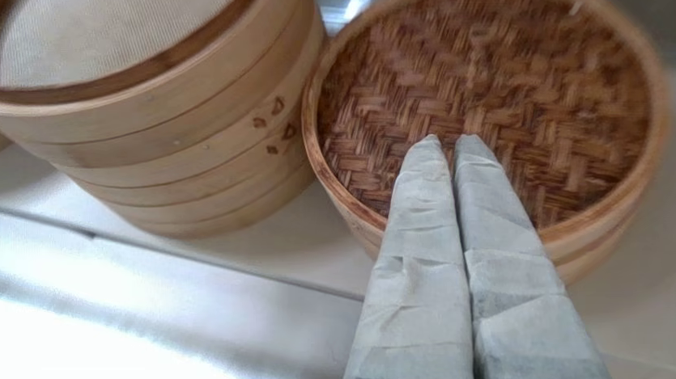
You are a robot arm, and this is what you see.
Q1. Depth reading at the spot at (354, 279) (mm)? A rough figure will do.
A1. 458 millimeters

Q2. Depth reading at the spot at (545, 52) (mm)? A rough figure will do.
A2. 390 millimeters

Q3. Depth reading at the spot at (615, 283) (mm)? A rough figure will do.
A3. 399 millimeters

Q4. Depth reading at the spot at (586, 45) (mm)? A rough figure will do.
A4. 383 millimeters

